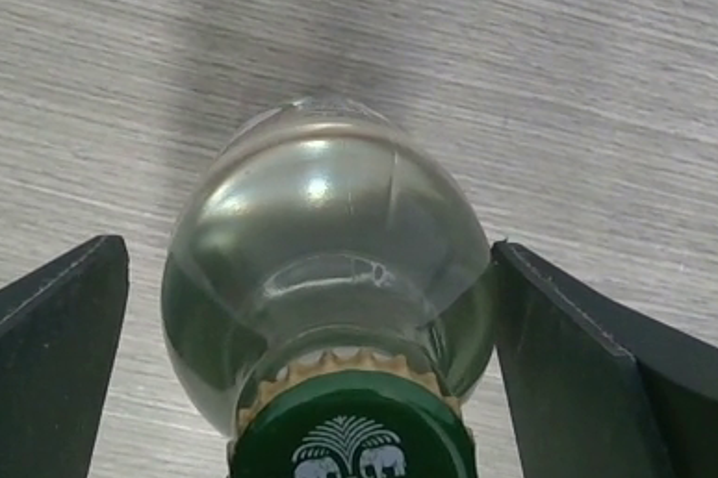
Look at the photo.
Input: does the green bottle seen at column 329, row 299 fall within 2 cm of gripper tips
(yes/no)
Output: No.
